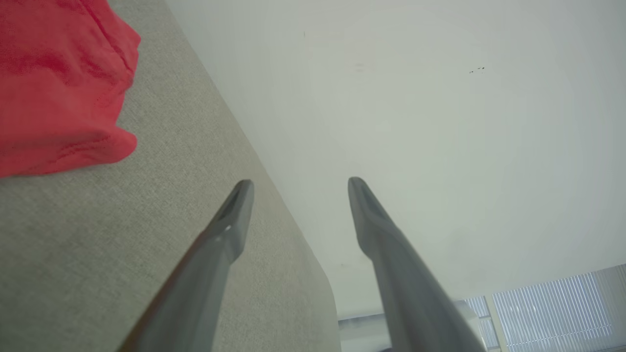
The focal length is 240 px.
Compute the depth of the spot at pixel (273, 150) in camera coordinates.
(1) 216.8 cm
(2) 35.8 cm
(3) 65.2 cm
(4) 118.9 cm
(3) 65.2 cm
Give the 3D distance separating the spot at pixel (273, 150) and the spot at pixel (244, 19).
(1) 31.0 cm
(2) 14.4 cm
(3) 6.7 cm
(1) 31.0 cm
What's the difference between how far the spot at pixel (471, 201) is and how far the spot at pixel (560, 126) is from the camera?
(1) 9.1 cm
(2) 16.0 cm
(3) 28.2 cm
(2) 16.0 cm
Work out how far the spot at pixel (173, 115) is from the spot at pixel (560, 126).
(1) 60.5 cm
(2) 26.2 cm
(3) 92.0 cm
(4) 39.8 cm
(3) 92.0 cm
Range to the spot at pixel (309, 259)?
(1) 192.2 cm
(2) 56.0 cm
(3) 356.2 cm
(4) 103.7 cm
(2) 56.0 cm
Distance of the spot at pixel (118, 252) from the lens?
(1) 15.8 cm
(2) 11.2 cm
(1) 15.8 cm
